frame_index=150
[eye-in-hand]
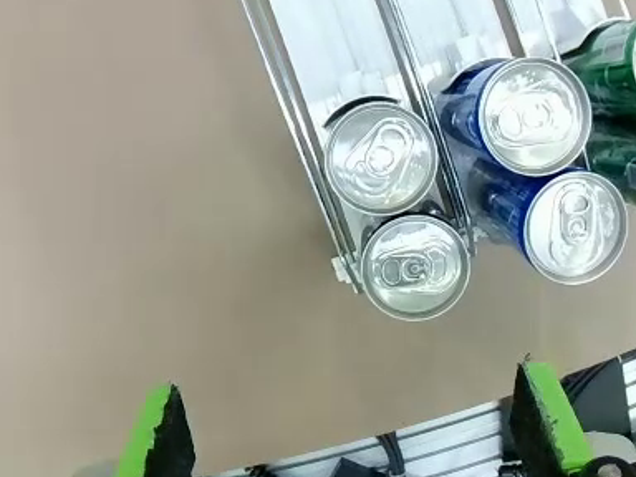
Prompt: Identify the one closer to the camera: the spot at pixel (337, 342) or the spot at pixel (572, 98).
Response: The spot at pixel (572, 98) is in front.

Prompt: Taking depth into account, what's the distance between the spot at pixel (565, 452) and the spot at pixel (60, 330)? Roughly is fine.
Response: My estimate is 0.42 m.

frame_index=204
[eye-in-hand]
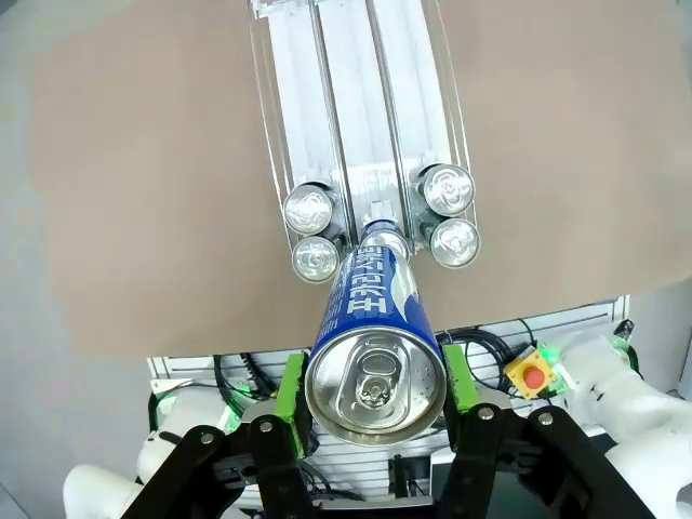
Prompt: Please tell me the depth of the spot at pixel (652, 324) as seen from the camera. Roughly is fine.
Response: The depth is 1.43 m.

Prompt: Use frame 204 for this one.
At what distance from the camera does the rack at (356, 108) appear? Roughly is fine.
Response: Somewhere near 0.49 m.

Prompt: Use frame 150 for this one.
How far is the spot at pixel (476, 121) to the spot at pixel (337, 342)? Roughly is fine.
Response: Straight line: 0.22 m.

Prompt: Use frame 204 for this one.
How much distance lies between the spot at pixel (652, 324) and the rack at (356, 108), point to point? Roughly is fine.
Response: Estimated: 1.79 m.

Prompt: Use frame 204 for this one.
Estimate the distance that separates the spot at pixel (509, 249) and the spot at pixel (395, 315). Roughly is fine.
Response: Best guess: 0.44 m.

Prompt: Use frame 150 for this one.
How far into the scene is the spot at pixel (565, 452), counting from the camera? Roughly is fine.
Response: Around 0.10 m.

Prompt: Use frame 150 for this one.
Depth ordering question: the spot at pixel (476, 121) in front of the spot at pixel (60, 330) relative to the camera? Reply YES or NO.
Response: YES

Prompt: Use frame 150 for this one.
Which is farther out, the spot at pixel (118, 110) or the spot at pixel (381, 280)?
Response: It would be the spot at pixel (118, 110).

